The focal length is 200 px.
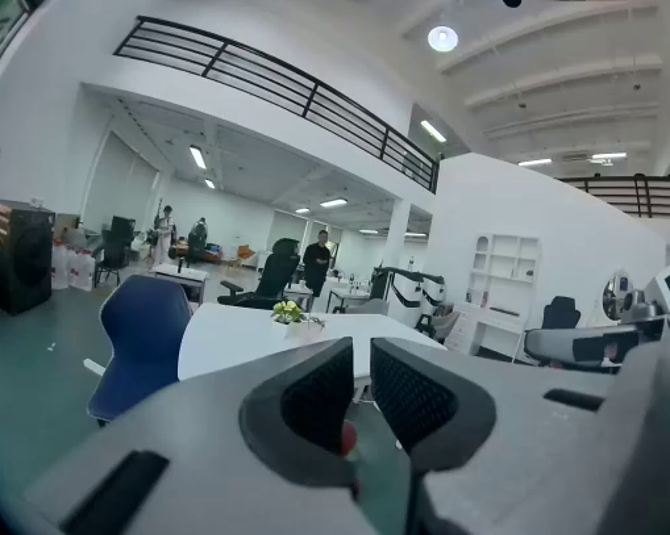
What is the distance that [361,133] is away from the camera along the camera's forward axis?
113.85 inches

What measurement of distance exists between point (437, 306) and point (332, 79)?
4183mm

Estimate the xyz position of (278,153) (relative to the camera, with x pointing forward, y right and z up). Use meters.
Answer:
(3.002, -0.999, 1.913)

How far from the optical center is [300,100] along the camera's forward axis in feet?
7.54

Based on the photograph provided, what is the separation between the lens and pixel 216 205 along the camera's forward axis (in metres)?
5.65

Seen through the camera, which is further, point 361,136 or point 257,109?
point 361,136

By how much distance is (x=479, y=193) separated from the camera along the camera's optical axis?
279.2cm

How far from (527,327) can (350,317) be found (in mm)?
2659

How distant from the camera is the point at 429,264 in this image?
140.11 inches

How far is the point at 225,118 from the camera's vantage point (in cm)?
182.1

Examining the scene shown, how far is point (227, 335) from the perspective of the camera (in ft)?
2.27

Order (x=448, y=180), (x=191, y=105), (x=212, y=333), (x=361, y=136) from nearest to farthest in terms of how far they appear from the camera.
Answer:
(x=212, y=333), (x=191, y=105), (x=361, y=136), (x=448, y=180)

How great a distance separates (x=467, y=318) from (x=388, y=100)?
4.18 metres

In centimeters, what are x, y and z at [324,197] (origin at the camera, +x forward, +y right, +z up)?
(486.8, -28.9, 177.5)

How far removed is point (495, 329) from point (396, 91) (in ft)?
15.98

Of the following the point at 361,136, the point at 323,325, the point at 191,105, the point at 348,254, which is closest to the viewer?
the point at 323,325

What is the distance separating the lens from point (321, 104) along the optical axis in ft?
7.95

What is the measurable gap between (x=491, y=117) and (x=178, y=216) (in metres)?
10.10

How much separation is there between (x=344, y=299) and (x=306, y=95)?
3170 millimetres

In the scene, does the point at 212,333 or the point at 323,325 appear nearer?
the point at 212,333

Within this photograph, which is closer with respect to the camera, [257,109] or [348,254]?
[257,109]

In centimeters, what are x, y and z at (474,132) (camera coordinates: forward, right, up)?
(425.8, 414.1, 401.7)

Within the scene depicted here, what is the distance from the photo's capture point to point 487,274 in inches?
98.43
